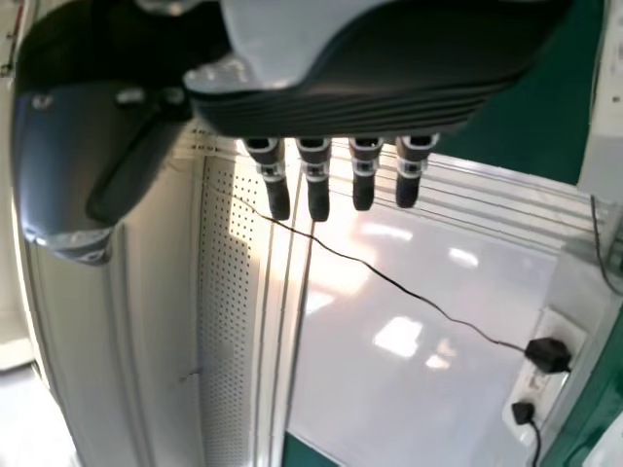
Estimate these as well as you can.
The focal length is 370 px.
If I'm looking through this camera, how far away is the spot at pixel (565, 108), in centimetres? Estimated at 47.1 centimetres.
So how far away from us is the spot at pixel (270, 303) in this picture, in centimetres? Approximately 88.0 centimetres.
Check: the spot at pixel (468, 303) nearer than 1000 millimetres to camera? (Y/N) Y
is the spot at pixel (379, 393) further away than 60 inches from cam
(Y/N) N
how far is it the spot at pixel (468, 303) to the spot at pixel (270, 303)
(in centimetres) My estimate is 47.6 centimetres.
